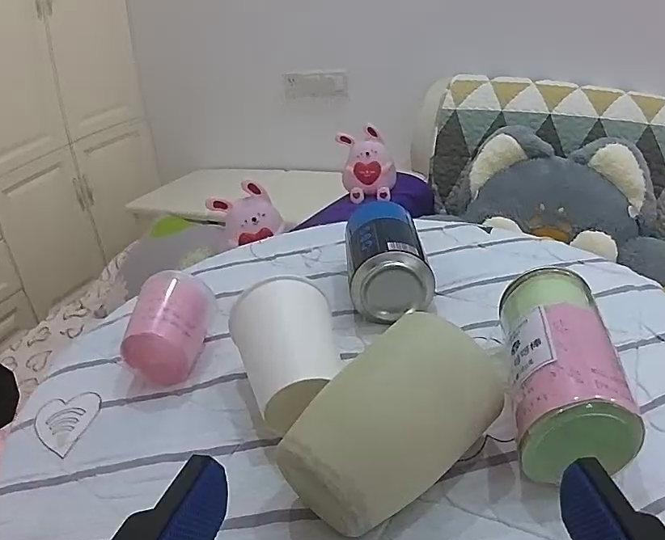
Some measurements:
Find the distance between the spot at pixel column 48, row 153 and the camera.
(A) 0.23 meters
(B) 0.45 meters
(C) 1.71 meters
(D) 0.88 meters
C
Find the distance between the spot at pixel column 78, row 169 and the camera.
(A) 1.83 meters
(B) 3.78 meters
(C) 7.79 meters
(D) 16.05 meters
A
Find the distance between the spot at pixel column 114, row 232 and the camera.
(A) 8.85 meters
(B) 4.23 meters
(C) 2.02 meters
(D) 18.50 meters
C
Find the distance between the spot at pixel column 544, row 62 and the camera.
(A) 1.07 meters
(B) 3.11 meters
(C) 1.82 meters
A
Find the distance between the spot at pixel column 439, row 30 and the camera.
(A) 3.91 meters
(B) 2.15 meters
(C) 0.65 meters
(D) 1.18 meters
D
